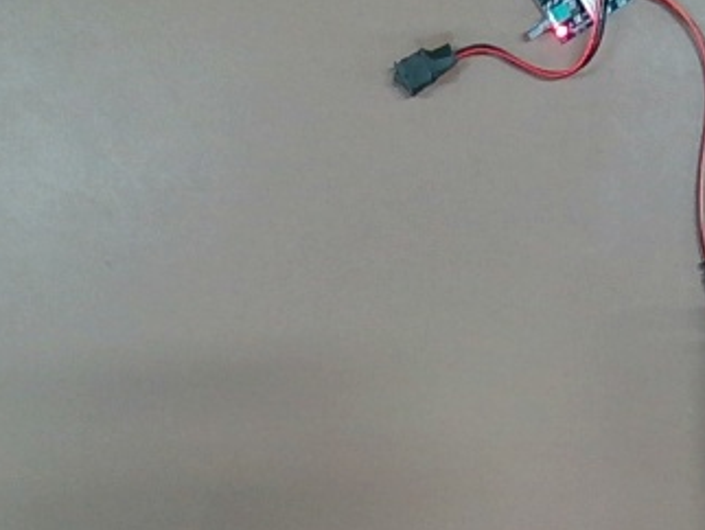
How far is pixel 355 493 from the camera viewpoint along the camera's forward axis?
1.869 ft

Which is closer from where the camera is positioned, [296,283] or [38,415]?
[296,283]

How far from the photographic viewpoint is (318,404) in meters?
0.570

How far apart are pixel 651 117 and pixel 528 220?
0.320 ft

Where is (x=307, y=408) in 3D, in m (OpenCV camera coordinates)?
(-0.030, 0.097, 0.572)

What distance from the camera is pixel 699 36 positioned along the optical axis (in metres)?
0.511

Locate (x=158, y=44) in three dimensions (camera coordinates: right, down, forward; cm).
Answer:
(-12.0, -13.7, 57.3)

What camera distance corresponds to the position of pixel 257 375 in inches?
22.69

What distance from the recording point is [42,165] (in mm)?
592

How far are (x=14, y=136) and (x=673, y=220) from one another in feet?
1.408

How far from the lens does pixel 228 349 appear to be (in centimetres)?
57.9

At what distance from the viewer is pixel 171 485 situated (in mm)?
593

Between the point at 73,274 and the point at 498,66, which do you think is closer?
the point at 498,66

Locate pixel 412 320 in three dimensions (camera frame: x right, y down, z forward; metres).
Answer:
(0.040, 0.037, 0.555)

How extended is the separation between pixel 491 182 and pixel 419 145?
0.051 m

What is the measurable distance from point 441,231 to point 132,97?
8.48 inches

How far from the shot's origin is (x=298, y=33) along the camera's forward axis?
1.827 ft

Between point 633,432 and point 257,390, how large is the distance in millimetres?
253

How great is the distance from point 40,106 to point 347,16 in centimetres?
20.8

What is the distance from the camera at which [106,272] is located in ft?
1.936
